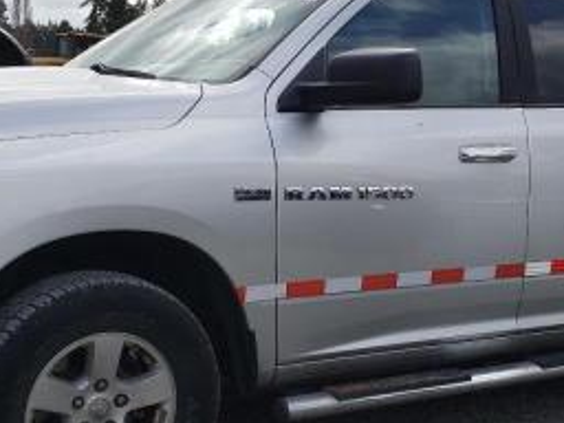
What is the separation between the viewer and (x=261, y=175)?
136 inches

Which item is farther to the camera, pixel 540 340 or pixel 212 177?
pixel 540 340

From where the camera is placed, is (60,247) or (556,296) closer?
(60,247)

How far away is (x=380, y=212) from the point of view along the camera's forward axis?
366cm

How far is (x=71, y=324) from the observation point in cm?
311

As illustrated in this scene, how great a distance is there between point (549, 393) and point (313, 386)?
66.9 inches

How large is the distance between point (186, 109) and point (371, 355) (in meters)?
1.10

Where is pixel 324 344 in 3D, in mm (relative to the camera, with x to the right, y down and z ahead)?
(149, 462, 3676)

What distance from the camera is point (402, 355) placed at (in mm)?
3847

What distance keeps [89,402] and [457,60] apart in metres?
1.87

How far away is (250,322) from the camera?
138 inches

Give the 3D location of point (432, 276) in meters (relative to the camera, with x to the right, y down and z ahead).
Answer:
(0.55, 0.24, 3.83)

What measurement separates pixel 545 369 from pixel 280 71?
1.58 m

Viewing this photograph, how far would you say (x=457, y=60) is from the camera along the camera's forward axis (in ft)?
13.2

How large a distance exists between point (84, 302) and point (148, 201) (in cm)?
36

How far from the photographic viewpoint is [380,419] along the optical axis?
4.53 m

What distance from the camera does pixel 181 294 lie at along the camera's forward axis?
11.7ft

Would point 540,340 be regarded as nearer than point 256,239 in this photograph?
No

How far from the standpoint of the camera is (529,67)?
164 inches

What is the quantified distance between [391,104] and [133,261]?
106 centimetres

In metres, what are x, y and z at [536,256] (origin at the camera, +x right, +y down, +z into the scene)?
(0.98, 0.17, 4.08)
